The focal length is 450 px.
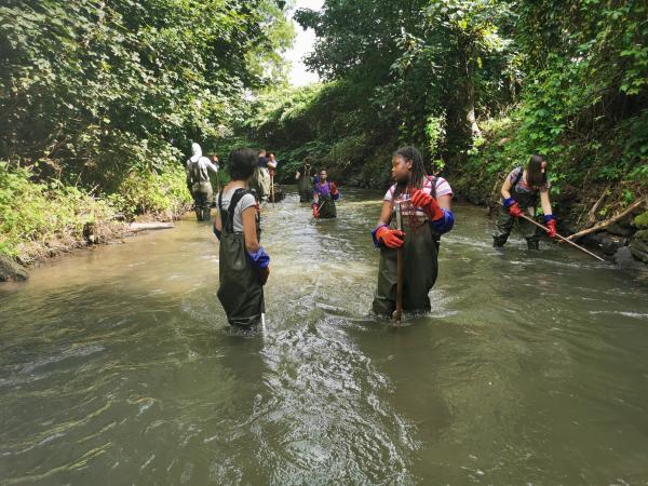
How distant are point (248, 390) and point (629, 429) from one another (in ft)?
7.97

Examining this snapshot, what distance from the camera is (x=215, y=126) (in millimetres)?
16203

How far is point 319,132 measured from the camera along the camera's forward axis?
28516 mm

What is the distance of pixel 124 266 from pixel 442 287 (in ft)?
16.0

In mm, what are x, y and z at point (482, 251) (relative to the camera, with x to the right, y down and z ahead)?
(2733, 140, 7773)

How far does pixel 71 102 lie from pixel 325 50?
12036 mm

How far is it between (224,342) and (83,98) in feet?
21.3

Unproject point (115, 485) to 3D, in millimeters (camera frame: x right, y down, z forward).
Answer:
(-1070, 1242, 2305)

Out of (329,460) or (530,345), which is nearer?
(329,460)

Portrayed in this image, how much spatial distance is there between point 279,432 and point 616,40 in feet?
25.6

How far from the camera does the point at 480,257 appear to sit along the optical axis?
24.0ft

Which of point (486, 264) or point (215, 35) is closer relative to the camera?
point (486, 264)

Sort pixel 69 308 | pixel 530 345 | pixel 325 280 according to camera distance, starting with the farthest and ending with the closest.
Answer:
pixel 325 280 > pixel 69 308 > pixel 530 345

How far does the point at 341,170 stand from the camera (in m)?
23.2

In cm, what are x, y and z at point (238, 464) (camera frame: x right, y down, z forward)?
(-47, 120, 244)

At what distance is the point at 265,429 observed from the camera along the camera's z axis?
2779mm

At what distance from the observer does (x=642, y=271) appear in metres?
5.98

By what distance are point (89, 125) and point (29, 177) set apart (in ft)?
5.08

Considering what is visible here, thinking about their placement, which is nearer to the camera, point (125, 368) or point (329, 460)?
point (329, 460)

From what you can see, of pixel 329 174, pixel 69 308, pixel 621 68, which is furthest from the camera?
pixel 329 174

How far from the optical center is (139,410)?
3.01 meters

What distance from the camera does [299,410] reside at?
299 centimetres

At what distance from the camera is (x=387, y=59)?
55.8 ft
